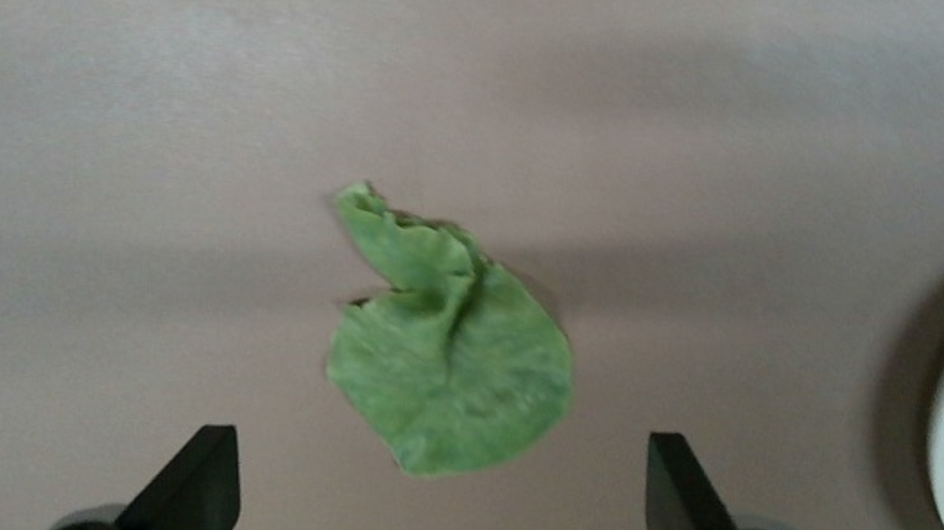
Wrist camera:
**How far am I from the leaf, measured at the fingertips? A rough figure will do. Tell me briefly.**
Close to 155 millimeters.

